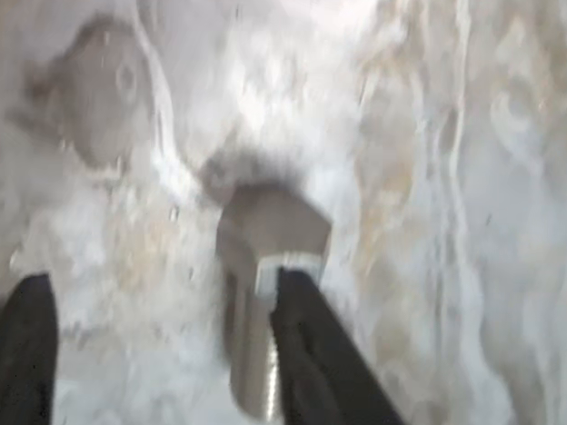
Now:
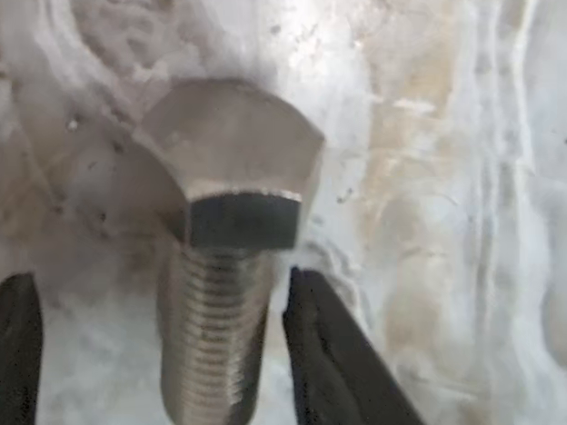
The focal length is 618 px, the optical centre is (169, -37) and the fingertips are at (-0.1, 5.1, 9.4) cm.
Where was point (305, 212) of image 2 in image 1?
[322, 268]
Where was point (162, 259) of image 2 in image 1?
[228, 300]
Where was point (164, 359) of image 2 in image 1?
[232, 368]
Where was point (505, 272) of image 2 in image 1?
[453, 308]
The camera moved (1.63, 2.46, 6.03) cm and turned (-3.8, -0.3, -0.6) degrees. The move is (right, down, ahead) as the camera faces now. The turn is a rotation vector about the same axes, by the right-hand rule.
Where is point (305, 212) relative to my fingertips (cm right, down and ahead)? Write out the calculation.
In image 1: (322, 268)
Lens distortion: small, but non-square pixels can throw off triangulation
Depth ≈ 7.9 cm
Right of the camera ≈ 1.7 cm
Down from the camera ≈ 3.0 cm
Offset = (right, down, depth) − fingertips = (1.7, 3.0, 7.9) − (-0.1, 5.1, 9.4) = (1.8, -2.1, -1.5) cm
Would closing now pinch that exact spot? no
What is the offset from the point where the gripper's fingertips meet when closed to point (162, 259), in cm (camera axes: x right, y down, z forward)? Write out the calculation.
In image 1: (228, 300)
Lens distortion: small
With the camera's turn undone = (228, 300) rotated by (3.8, 0.3, 0.6) degrees = (226, 249)
Parallax in x = 226 − 162 = 64 px
Pixels from centre = 226 − 169 = 57 px
Depth = (focal length × move right − pixels from centre × move ahead) / parallax = (618 × 1.63 − 57 × 6.03) / 64 = (1007.34 − 343.71) / 64 = 663.63 / 64 = 10.4 cm
Right of the camera ≈ -0.1 cm
Down from the camera ≈ 4.6 cm
Offset = (right, down, depth) − fingertips = (-0.1, 4.6, 10.4) − (-0.1, 5.1, 9.4) = (0.0, -0.5, 1.0) cm
Would closing now pinch that exact spot? maybe
